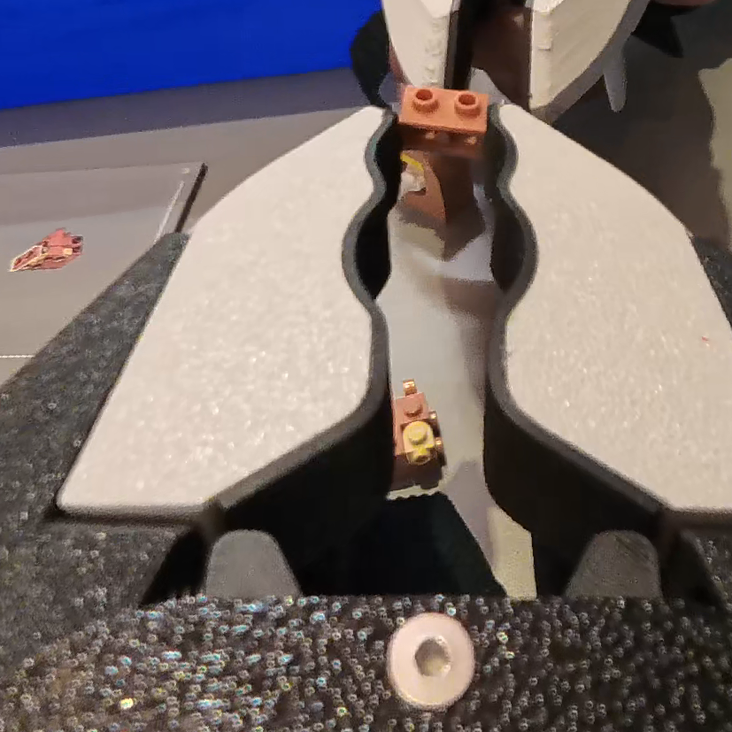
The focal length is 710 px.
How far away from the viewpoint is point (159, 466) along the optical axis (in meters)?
0.073

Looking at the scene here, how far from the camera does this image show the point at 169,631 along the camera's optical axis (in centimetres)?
5.9

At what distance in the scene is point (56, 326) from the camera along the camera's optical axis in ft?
0.849

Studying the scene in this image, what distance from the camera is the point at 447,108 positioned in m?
0.125

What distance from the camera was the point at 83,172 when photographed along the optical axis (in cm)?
30.9

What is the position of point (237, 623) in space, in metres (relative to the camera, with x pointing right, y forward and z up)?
(-0.009, 0.059, -0.017)

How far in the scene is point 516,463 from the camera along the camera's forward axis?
7.4cm

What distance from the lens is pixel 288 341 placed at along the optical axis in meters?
0.082

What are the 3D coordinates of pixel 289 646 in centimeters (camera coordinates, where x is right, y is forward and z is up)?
(-0.5, 5.7, -1.8)

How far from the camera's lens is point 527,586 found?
0.606ft

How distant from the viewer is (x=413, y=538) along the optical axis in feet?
0.643

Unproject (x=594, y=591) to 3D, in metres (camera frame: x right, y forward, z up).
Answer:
(0.018, 0.061, -0.017)
